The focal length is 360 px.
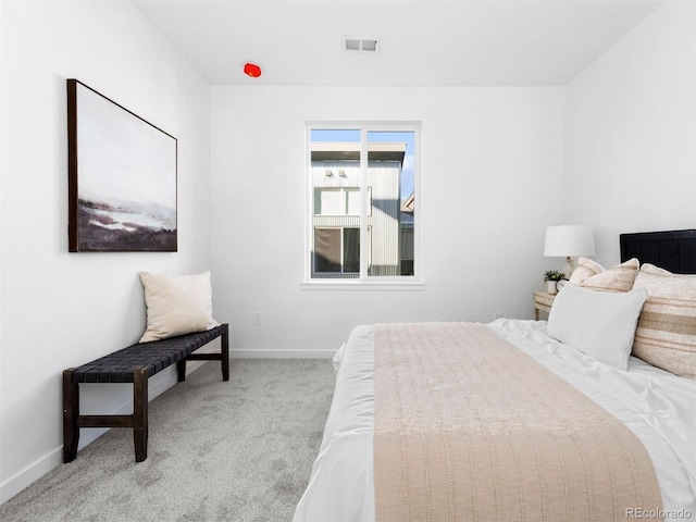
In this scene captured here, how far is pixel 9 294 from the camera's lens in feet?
5.15

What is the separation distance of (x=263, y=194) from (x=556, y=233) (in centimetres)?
268

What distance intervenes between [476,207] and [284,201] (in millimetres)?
1923

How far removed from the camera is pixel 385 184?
3.82 m

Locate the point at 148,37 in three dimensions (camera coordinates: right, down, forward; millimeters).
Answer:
(-1422, -1593, 2580)

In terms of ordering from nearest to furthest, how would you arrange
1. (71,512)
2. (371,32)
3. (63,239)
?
1. (71,512)
2. (63,239)
3. (371,32)

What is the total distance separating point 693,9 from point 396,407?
9.53 feet

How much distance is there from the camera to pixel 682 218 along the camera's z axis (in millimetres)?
2246

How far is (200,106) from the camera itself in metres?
3.41

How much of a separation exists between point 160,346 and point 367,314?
76.0 inches

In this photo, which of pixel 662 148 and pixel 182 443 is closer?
pixel 182 443

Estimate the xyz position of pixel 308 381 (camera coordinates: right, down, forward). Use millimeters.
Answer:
(-327, 991, 2986)

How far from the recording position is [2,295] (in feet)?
5.06

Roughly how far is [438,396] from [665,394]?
0.78 metres

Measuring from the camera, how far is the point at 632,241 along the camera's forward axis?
2.56m

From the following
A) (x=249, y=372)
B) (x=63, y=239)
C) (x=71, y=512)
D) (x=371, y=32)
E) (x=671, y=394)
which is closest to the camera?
(x=671, y=394)

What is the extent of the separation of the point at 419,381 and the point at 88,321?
1839 millimetres

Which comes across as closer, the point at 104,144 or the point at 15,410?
the point at 15,410

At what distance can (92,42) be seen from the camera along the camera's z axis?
6.72 feet

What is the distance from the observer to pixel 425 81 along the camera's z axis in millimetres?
3451

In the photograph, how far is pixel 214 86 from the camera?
3582mm

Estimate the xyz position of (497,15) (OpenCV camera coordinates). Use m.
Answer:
(1.03, -1.69, 2.50)

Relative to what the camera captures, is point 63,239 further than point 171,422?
No
